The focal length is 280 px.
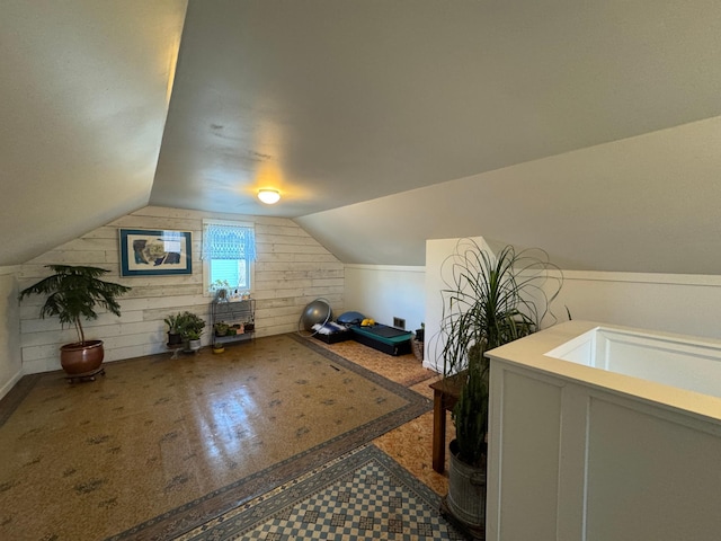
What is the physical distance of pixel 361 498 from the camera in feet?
5.56

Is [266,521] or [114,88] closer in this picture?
[114,88]

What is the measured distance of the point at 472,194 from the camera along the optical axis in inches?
95.9

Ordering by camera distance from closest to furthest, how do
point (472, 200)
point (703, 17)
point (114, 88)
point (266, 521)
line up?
point (703, 17)
point (114, 88)
point (266, 521)
point (472, 200)

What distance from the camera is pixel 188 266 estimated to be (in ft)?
14.1

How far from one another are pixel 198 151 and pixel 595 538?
9.10 feet

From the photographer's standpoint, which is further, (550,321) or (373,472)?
(550,321)

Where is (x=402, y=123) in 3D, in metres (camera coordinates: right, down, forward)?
(0.23, -0.79, 1.53)

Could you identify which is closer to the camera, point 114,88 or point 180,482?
point 114,88

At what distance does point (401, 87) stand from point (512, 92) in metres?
0.47

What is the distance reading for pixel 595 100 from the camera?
1.23m

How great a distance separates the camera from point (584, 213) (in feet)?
6.83

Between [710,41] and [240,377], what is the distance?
4.09 m

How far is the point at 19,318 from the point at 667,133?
5.84 metres

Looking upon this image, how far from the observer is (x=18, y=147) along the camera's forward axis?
1052 millimetres

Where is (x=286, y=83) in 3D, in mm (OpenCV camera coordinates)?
(-313, -792, 1209)

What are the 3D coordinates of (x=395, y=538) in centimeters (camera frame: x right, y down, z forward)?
(18, 138, 146)

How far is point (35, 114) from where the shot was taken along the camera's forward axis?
921mm

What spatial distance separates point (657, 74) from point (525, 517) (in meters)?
1.73

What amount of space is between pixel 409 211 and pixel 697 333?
248 cm

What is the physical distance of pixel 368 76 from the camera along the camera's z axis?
1.14m

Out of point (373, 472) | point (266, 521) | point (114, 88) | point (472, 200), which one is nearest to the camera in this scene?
point (114, 88)

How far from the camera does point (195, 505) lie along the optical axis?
1646 millimetres
